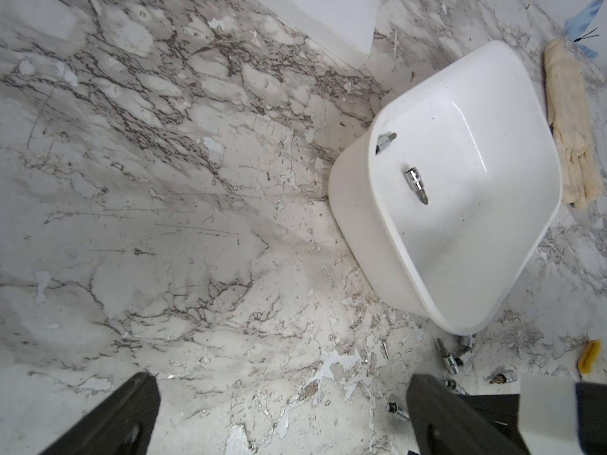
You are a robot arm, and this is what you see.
Tell me how far into the scene the spot at pixel (252, 47) sits, measured from the camera. Tell me briefly.
Answer:
Maybe 208 millimetres.
what is distance of the spot at pixel (385, 338) to the camera
Tell me briefly.
Answer:
About 240 millimetres from the camera.
Is the spot at pixel (468, 141) nearer to the camera than the spot at pixel (595, 130), or the other way round? Tell me briefly.
Answer:
Closer: the spot at pixel (468, 141)
Given 60 millimetres, is the spot at pixel (105, 367) nearer the camera than that?
Answer:
No
